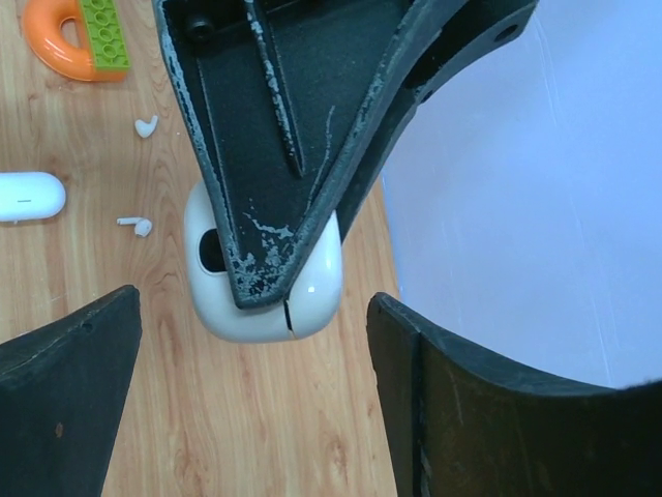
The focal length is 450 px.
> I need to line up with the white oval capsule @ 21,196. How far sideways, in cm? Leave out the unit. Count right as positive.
-19.7
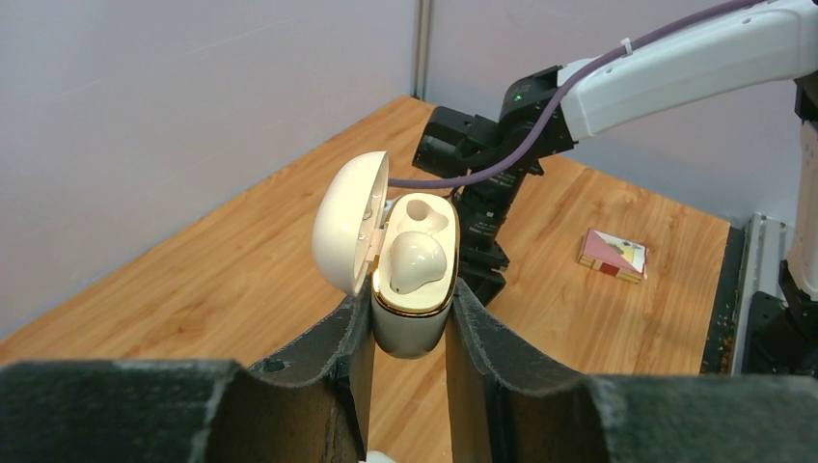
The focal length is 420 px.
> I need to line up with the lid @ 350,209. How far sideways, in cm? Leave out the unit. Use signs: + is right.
-1.5
